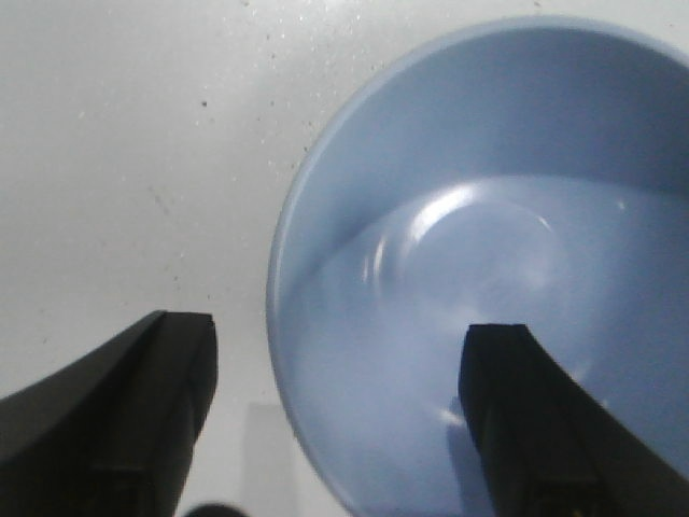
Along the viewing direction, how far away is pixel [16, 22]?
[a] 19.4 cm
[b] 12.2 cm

a

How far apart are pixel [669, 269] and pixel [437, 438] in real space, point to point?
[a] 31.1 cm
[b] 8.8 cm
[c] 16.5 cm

b

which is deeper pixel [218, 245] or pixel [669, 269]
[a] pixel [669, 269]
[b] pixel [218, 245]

b

